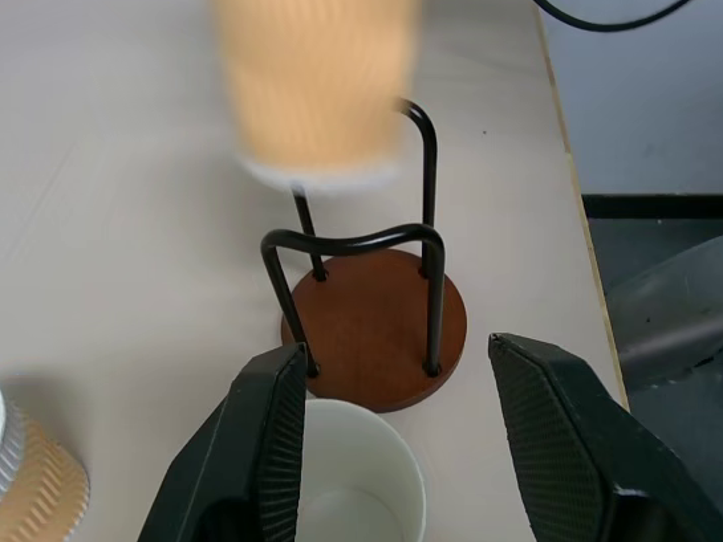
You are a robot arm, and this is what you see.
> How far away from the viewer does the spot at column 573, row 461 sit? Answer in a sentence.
The range from the camera to the spot at column 573, row 461 is 0.067 metres.
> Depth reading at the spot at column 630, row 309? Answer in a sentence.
The camera sees the spot at column 630, row 309 at a depth of 0.487 metres.
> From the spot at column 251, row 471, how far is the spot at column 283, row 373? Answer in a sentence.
A string stretched from the spot at column 251, row 471 to the spot at column 283, row 373 would measure 0.022 metres.
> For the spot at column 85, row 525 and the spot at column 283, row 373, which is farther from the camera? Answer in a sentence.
For the spot at column 85, row 525 versus the spot at column 283, row 373, the deeper object is the spot at column 85, row 525.
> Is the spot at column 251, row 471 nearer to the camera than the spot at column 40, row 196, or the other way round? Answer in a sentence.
Between the spot at column 40, row 196 and the spot at column 251, row 471, the one more in the foreground is the spot at column 251, row 471.
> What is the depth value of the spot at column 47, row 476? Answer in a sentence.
The camera is separated from the spot at column 47, row 476 by 0.217 metres.
